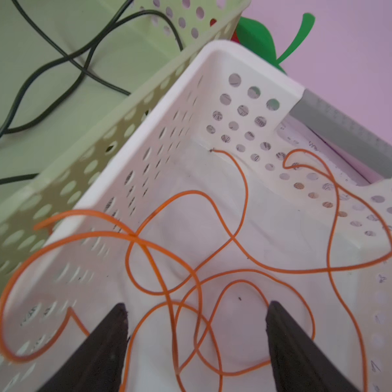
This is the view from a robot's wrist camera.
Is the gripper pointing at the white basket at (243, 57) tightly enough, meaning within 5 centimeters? no
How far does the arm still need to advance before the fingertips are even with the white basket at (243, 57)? About 9.3 centimeters.
